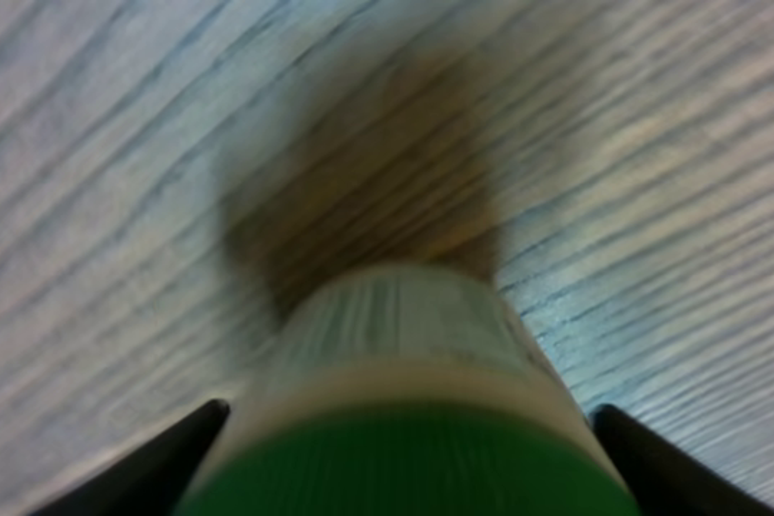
Operator: How far above or below the gripper's pointing line is the green-lidded jar in the wrist camera image? Use a full sentence.
Robot: The up/down offset of the green-lidded jar from the tool axis, in the gripper's own frame, is 2.5 centimetres up.
Operator: How far from the tips of my gripper is the green lid? Use a full sentence.
Robot: The distance from the fingertips to the green lid is 3.9 centimetres.
